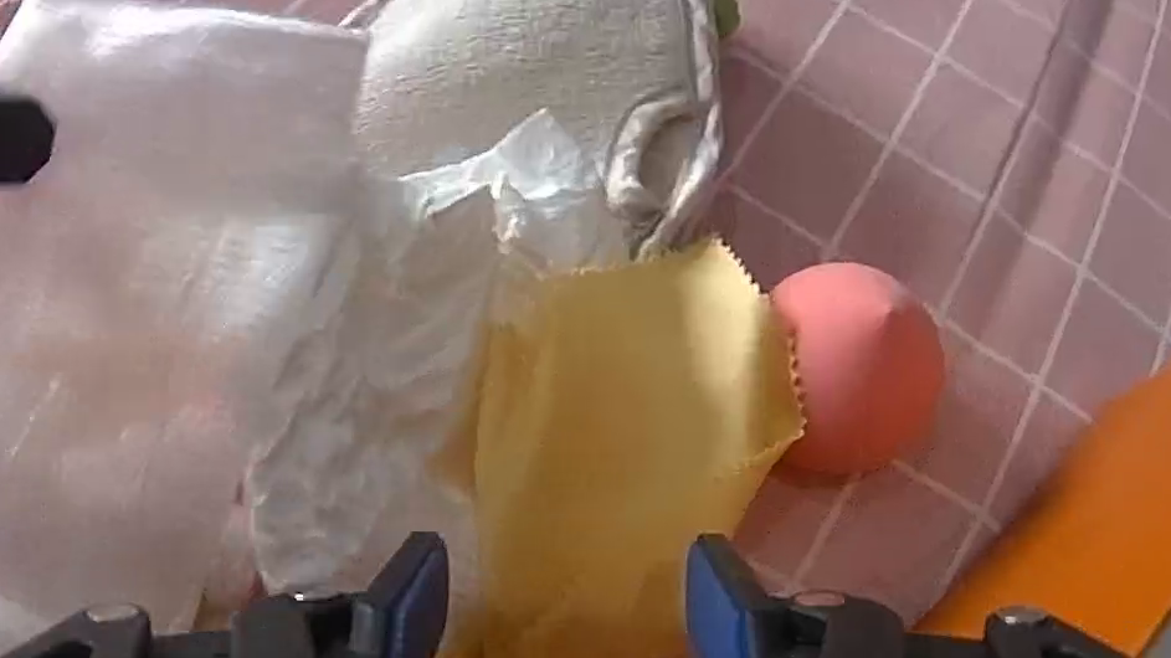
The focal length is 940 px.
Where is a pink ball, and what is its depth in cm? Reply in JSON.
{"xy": [859, 368], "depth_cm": 20.4}
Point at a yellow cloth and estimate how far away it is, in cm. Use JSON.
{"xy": [623, 417], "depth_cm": 19.8}
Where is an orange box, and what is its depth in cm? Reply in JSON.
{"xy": [1133, 492], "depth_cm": 17.2}
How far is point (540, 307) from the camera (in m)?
0.198
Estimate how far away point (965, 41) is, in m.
0.297
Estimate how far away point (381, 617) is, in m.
0.094
